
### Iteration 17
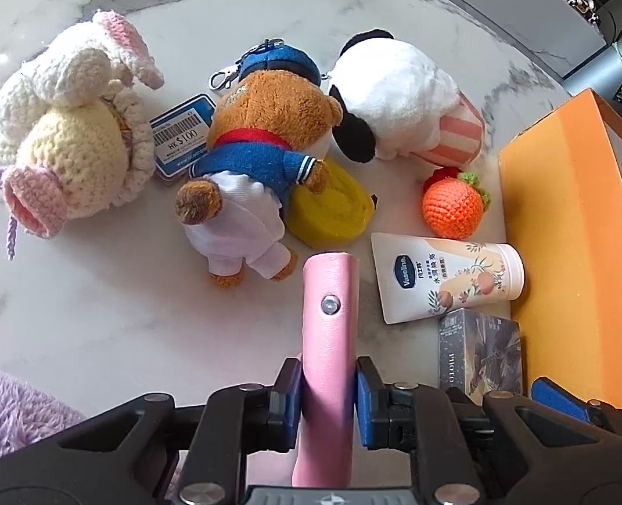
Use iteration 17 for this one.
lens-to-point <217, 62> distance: 272 millimeters
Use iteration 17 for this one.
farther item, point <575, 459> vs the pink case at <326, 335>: the pink case at <326, 335>

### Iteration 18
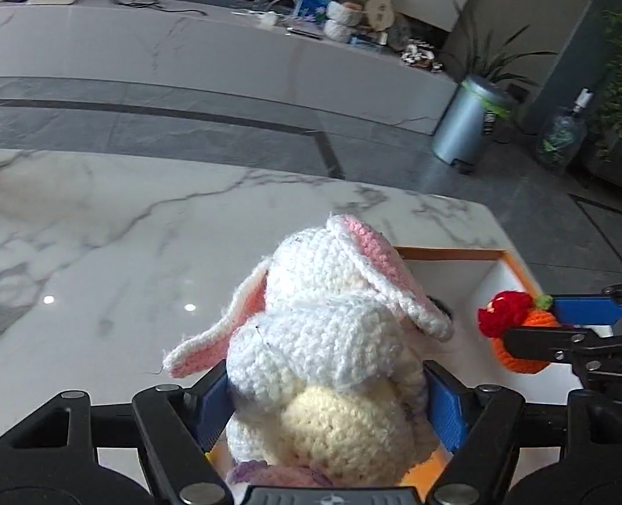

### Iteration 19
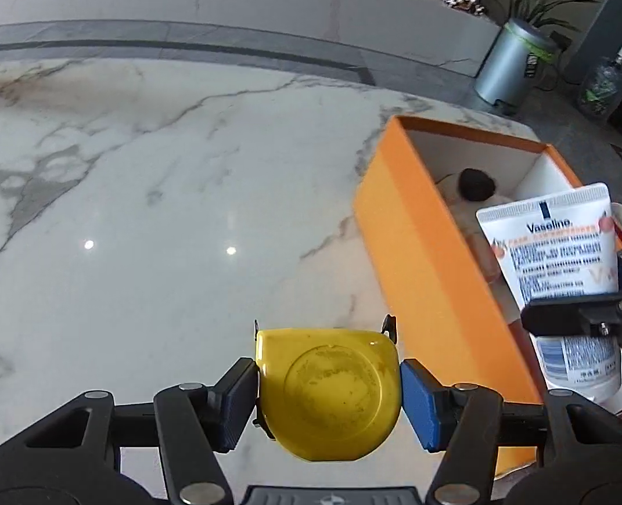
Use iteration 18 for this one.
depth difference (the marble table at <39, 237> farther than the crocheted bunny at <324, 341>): 293 millimeters
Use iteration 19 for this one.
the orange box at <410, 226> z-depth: 339 millimeters
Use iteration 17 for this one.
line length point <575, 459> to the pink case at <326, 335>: 84 millimeters
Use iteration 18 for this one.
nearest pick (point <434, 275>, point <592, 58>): point <434, 275>
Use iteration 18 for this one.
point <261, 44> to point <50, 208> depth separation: 1119 millimeters
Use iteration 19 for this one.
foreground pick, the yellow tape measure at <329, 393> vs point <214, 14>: the yellow tape measure at <329, 393>
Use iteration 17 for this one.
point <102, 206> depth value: 174 millimeters
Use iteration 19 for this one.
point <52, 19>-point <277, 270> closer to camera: point <277, 270>
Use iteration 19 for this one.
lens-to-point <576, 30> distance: 1517 millimeters
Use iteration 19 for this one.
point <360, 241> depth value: 419 millimeters
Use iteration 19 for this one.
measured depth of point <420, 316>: 329 millimeters
